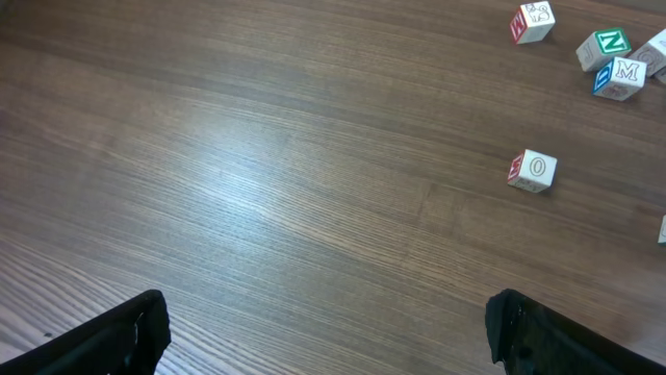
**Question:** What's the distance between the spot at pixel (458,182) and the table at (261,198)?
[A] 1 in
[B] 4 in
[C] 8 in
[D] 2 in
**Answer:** C

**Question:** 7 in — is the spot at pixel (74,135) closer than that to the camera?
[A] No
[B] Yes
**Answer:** A

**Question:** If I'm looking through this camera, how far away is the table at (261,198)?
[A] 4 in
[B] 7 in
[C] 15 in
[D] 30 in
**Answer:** C

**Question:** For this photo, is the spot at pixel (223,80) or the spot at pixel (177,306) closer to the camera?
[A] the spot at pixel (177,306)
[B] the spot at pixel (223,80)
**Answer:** A

